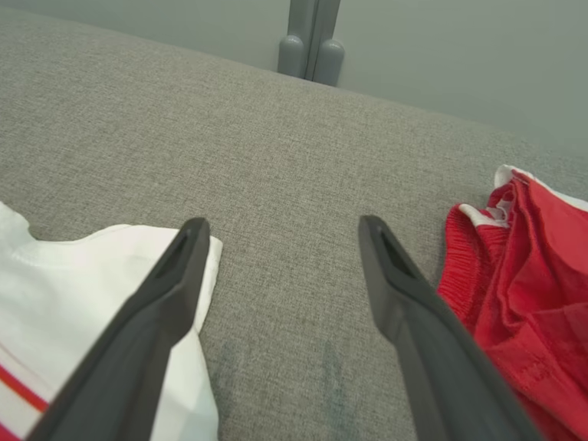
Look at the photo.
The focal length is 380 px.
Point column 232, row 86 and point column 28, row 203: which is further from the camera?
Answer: point column 232, row 86
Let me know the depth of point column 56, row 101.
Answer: 0.231 m
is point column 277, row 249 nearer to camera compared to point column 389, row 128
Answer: yes
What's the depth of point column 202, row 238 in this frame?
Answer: 0.101 m
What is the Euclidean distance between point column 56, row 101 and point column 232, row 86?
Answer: 0.117 m
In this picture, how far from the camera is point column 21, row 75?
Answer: 0.241 m
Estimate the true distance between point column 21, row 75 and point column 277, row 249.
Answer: 0.218 m
